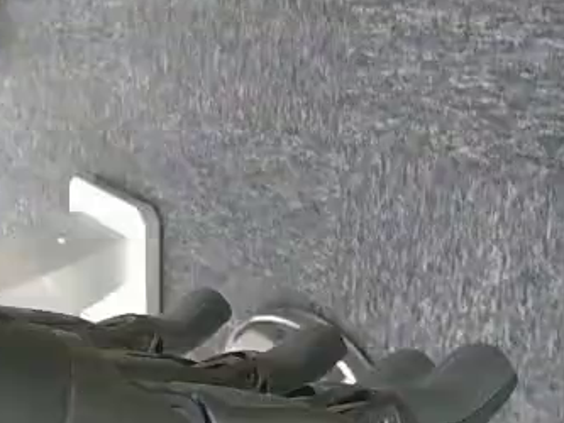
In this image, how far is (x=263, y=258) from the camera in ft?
3.37

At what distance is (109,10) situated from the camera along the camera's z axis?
123.5 centimetres

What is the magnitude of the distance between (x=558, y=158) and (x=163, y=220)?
0.71 m

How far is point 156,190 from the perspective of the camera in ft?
3.99

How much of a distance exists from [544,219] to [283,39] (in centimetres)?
40.5

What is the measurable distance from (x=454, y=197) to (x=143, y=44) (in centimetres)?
63.0

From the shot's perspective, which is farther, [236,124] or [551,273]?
[236,124]

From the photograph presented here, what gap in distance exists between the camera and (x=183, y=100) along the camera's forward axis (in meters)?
1.11

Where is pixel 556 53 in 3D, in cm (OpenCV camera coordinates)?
(24.5, -14.2, 64.6)

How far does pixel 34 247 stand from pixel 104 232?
119mm

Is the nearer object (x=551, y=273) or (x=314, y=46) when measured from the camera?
(x=551, y=273)

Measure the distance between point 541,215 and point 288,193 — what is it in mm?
363

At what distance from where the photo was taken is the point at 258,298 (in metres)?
1.05

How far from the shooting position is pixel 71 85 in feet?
4.57

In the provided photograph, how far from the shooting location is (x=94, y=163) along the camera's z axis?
4.497 feet

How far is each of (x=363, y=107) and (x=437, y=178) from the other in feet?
0.41

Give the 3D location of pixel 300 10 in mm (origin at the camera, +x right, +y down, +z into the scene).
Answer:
(23, -245, 884)

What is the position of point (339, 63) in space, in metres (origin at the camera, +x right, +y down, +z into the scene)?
(0.067, -0.173, 0.851)

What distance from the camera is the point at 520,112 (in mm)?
684

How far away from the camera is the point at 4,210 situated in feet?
5.82
